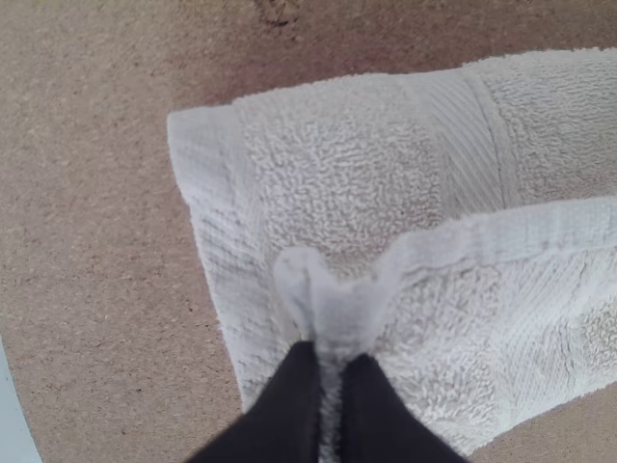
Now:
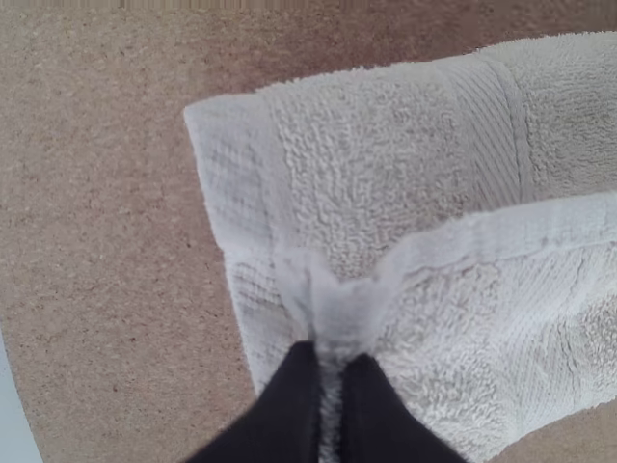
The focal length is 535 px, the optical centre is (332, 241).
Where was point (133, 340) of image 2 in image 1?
[139, 390]
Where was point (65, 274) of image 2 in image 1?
[72, 331]
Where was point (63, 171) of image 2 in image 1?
[64, 236]
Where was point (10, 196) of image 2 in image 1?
[13, 256]
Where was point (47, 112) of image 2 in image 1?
[45, 177]
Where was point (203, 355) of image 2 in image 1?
[206, 404]
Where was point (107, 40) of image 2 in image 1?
[101, 106]
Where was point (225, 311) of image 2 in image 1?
[225, 367]
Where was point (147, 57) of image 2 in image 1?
[141, 126]
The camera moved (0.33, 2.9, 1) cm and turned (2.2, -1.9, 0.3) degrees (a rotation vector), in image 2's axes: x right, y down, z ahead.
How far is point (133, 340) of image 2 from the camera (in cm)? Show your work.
In image 1: (139, 390)
Lens distortion: too large to triangulate
Depth by eye ≈ 16.9 cm
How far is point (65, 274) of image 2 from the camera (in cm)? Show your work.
In image 1: (72, 331)
Lens distortion: too large to triangulate
Depth by eye ≈ 16.3 cm
